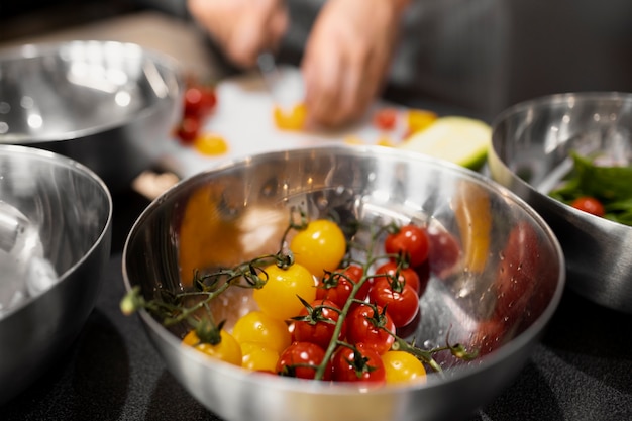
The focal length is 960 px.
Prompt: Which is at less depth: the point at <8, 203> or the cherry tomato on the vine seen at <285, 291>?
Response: The cherry tomato on the vine seen at <285, 291>.

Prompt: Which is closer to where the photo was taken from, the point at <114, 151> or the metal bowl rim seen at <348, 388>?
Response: The metal bowl rim seen at <348, 388>.

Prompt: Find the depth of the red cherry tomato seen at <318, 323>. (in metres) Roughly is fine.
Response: About 0.48 m.

